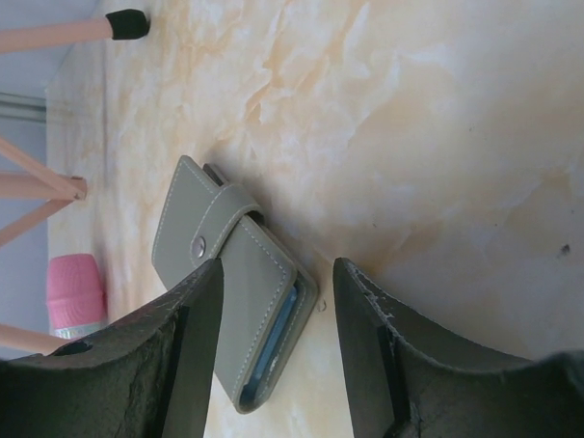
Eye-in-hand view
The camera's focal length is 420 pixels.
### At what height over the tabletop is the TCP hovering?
2.1 cm.

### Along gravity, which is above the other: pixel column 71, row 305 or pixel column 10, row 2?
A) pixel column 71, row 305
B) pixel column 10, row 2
B

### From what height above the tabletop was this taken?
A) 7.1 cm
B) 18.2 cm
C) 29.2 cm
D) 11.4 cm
D

